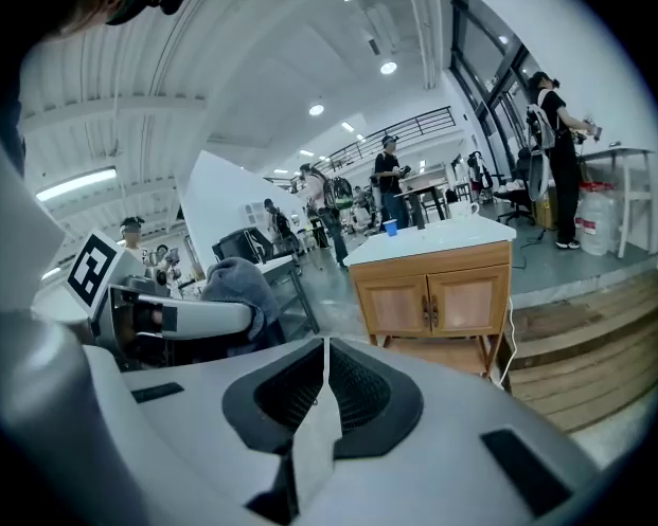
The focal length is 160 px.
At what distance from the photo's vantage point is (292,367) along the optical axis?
70mm

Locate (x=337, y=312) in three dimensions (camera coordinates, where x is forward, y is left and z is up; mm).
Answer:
(1307, -71, -417)

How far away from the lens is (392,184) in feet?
7.474

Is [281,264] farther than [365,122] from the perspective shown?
No

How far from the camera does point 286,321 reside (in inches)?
58.55

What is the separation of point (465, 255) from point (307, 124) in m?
5.825

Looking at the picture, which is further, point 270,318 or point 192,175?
point 192,175

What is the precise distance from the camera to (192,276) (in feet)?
10.116

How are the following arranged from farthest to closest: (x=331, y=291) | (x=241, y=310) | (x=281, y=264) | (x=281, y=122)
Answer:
(x=281, y=122), (x=331, y=291), (x=281, y=264), (x=241, y=310)

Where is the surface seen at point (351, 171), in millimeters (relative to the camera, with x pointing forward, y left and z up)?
(5476, -837, 3403)

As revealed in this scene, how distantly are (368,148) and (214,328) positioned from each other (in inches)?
262.06

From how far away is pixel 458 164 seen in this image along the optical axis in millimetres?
3794

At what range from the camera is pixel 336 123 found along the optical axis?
4.421m

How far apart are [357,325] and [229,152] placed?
17.942 ft

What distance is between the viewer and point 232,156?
378.0 centimetres

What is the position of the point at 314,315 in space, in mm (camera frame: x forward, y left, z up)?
(1436, 136, -490)

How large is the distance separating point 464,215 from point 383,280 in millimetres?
481

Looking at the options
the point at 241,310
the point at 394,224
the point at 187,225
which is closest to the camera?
the point at 241,310

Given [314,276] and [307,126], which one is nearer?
[314,276]

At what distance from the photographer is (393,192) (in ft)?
7.577

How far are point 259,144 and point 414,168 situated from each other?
5.268 m

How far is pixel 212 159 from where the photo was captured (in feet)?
8.842

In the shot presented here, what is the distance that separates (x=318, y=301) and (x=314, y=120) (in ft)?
18.017
